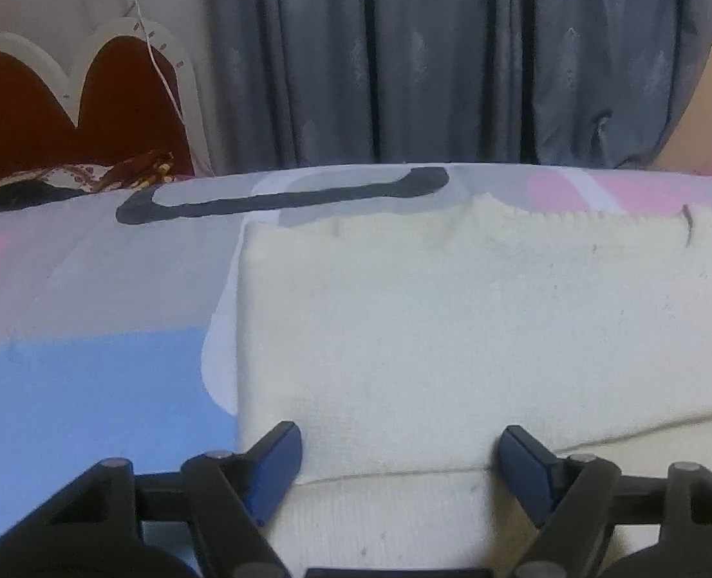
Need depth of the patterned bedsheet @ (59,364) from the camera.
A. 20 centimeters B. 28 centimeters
A
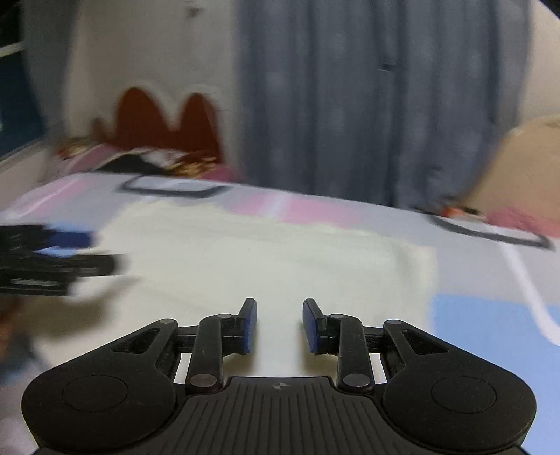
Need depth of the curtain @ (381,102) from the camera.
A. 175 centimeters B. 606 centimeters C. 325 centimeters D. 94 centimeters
D
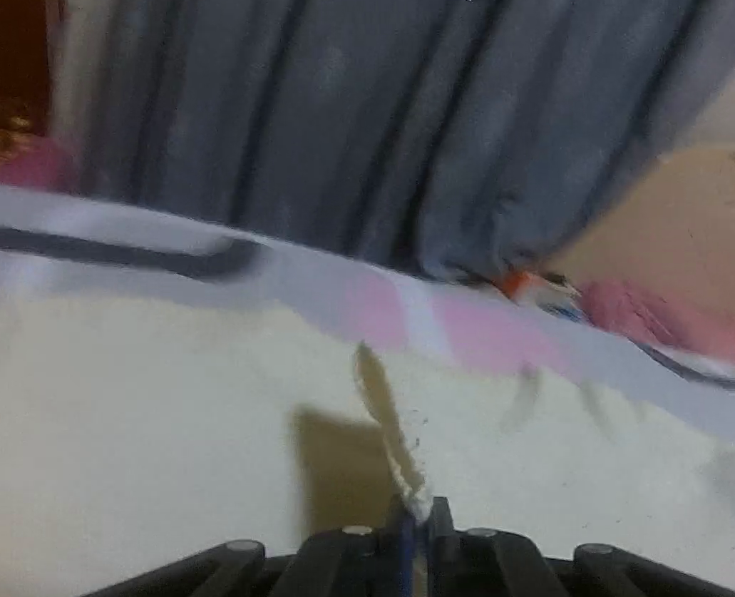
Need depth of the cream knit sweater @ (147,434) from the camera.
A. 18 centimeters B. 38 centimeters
A
